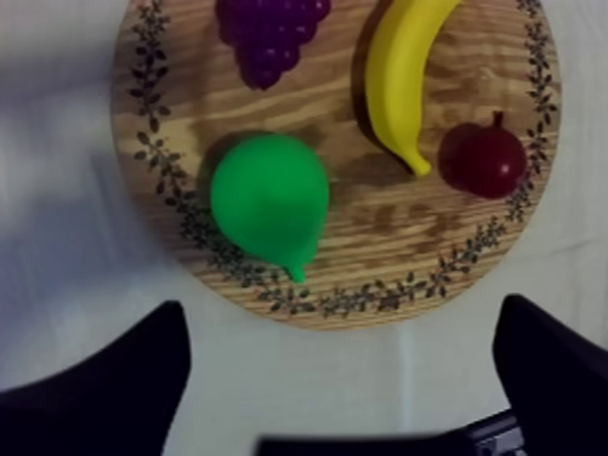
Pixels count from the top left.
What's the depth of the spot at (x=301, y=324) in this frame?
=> About 32.3 cm from the camera.
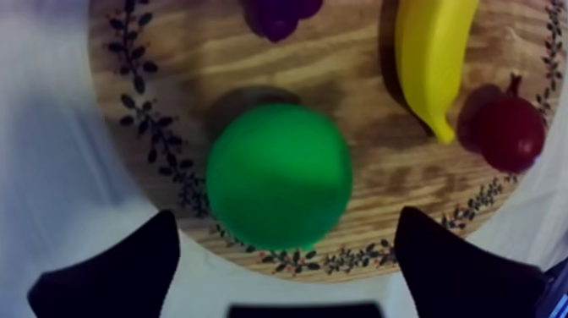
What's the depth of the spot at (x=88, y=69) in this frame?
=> About 14.7 cm from the camera.
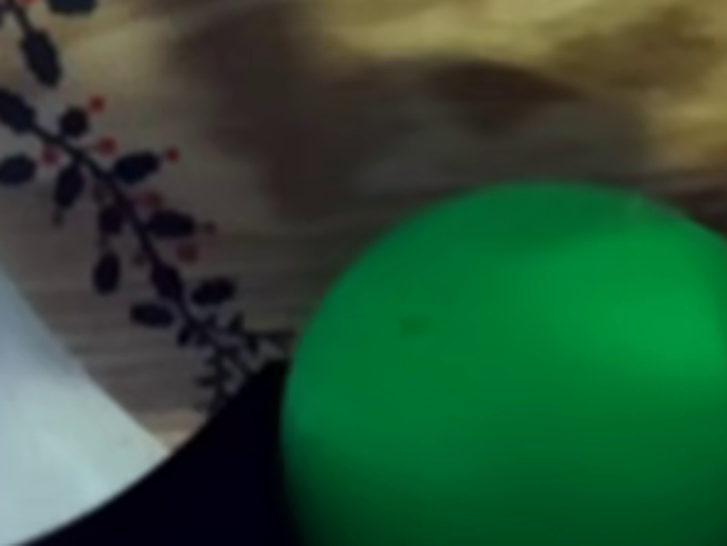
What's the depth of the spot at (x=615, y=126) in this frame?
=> About 15.4 cm from the camera.
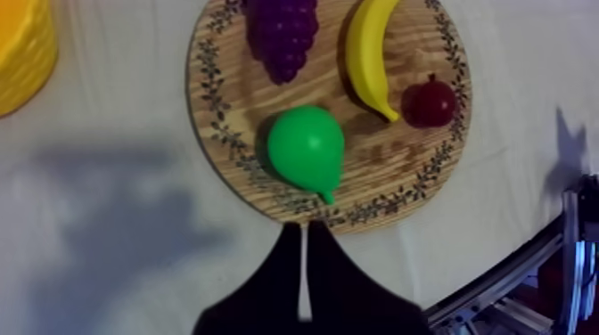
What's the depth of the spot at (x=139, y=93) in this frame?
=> About 30.6 cm from the camera.
